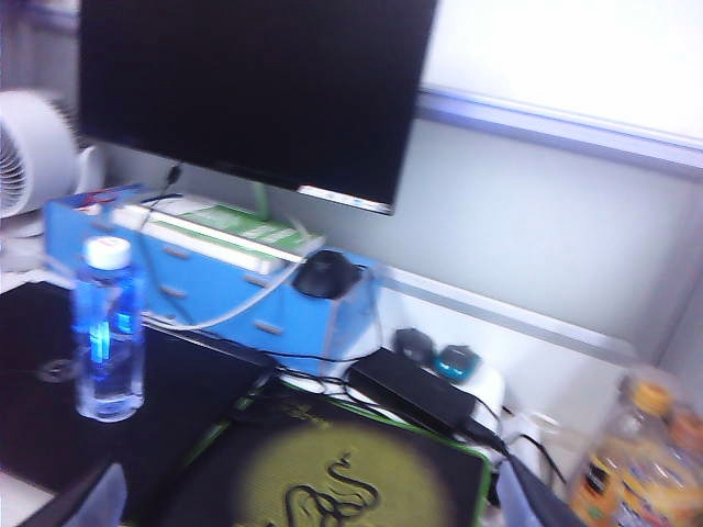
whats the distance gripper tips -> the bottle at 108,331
The bottle at 108,331 is 42.5 centimeters away.
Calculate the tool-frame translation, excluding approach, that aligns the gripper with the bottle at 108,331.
It's 22.5 centimeters to the left and 21.2 centimeters down in the gripper's frame.
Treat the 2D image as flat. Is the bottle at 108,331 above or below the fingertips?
The bottle at 108,331 appears above the fingertips in the 2D image.
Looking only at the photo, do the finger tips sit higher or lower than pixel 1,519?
In the photo, the finger tips appear higher than pixel 1,519.
